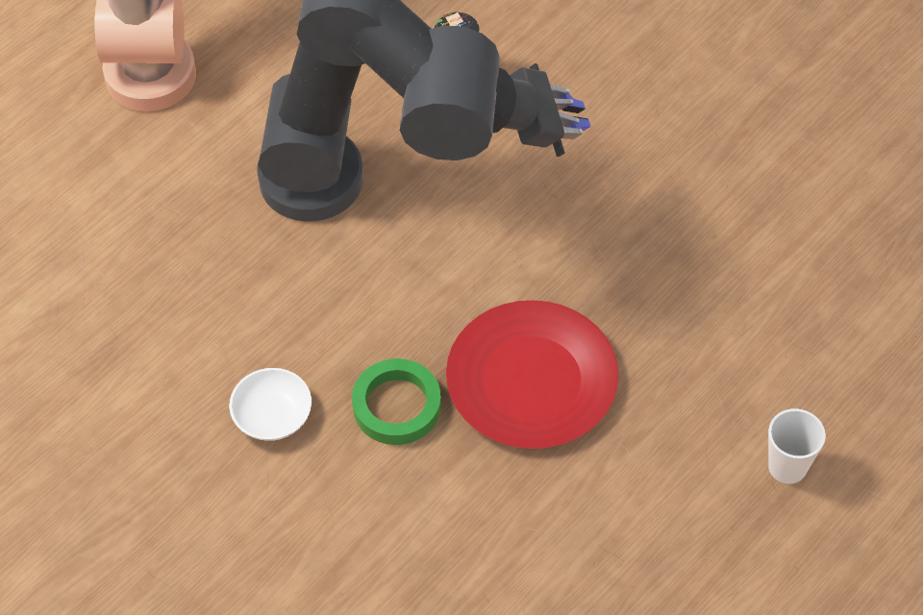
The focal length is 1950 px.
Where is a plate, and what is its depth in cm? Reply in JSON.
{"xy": [532, 374], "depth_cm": 244.2}
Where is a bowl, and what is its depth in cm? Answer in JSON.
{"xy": [270, 404], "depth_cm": 242.3}
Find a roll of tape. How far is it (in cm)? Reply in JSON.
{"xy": [398, 430], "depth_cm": 237.8}
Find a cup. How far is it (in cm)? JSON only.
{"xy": [793, 444], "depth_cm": 236.8}
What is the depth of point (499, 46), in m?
2.735
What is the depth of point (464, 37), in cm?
224.0
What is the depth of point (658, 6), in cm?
277.2
